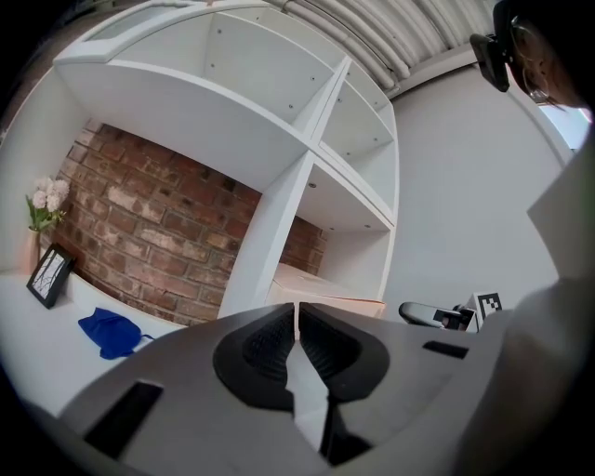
Of the two, the spot at pixel <417, 193> and the spot at pixel <176, 159>, which is closest to the camera?

The spot at pixel <176, 159> sits closer.

What depth does the camera see the spot at pixel <395, 132> at?

That's 0.379m.

Can you tell me whether the spot at pixel <400, 123> or the spot at pixel <344, 250> is closer to the camera?

The spot at pixel <344, 250> is nearer the lens.

